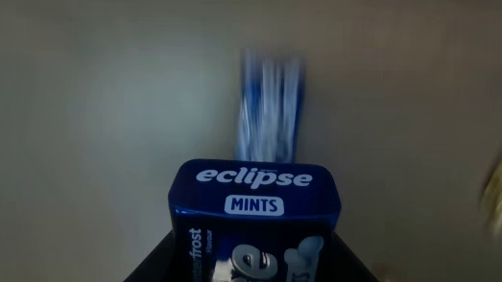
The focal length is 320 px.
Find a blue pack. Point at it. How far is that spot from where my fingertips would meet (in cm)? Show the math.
Where the fingertips would meet: pixel (261, 228), depth ≈ 9.9 cm
Blue pack: pixel (256, 209), depth ≈ 6.8 cm
Ahead = object depth - fingertip depth = 6.8 - 9.9 = -3.1 cm
Right of the fingertips ≈ -0.1 cm
Down from the fingertips ≈ -1.4 cm
Total distance = sqrt(ahead^2 + right^2 + down^2) = sqrt((-3.1)^2 + (-0.1)^2 + (-1.4)^2) = 3.4 cm
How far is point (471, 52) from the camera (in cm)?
21.7
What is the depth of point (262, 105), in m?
0.213
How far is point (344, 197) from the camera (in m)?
0.218
